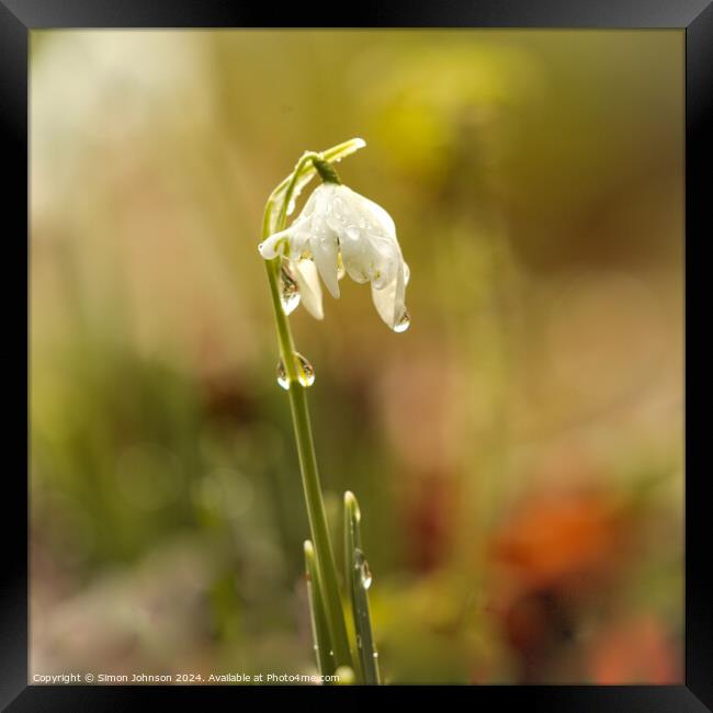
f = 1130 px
width (the drooping flower head) - 2.6 cm
width (the green leaf near (360,589)) - 0.3 cm
distance between the drooping flower head near (344,248) and the flower stalk near (293,280) - 1.9 cm
